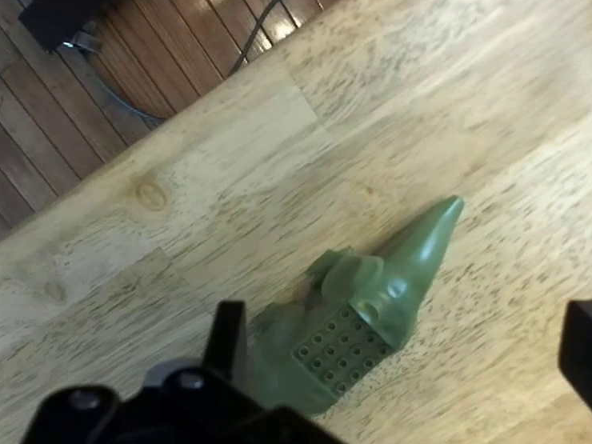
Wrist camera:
Query: please estimate depth for the surface at (574,408)
Report lengths in centimeters. Digits only.
Result: 32.1
Query: Need depth of the toy @ (413,270) from the camera. Report lengths in centimeters. Digits only.
Result: 24.3
Query: distance camera the surface at (320,73)
Report lengths in centimeters. Digits only.
Result: 27.8
Query: What's the z-distance of the surface at (291,102) from the camera? Report lengths in centimeters. Digits only.
Result: 27.9
Query: What's the camera's distance to the surface at (558,4)? Report lengths in centimeters. Digits only.
Result: 27.7
Query: distance from camera to the surface at (44,93)? Report lengths in centimeters. Digits only.
Result: 114.3
Query: Taking the surface at (64,334) as the closer one, how much farther is the surface at (5,216)? Report lengths in centimeters. Digits only.
Result: 91.2
